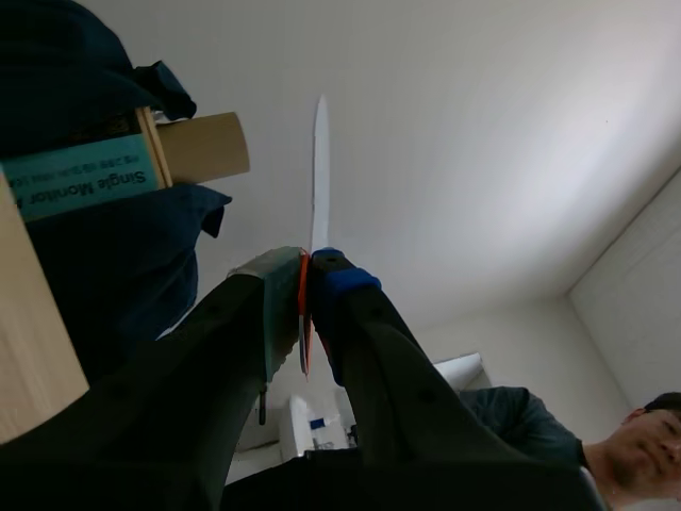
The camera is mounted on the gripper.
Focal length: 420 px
Q: Estimate the camera's range to the person at <629, 446>.
A: Estimated at 33 inches.
Q: Let me check the distance from the surface at <256, 432> to the person at <629, 446>.
A: Around 73 inches, point to point.
Q: depth of the surface at <99, 105>
A: The depth is 17 inches.
Q: Need depth of the surface at <567, 315> from the camera.
A: Its depth is about 95 inches.
